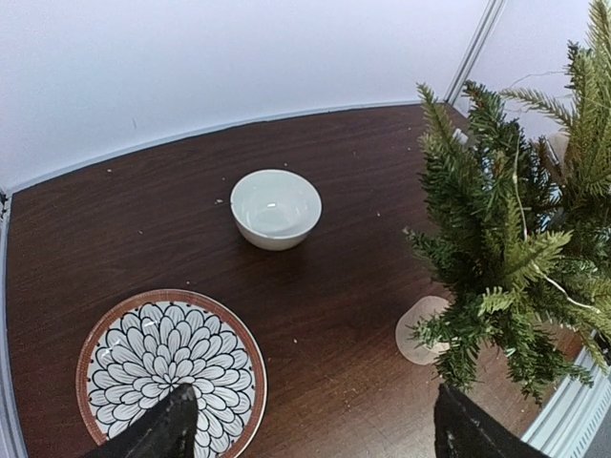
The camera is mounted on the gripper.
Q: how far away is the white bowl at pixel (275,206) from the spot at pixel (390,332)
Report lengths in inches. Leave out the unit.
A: 9.3
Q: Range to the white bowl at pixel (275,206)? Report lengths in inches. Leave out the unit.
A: 17.9
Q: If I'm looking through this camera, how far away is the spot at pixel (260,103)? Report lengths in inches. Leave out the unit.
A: 23.9
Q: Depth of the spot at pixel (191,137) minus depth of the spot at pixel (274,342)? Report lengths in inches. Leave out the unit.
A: 7.1
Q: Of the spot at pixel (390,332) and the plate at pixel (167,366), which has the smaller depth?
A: plate at pixel (167,366)
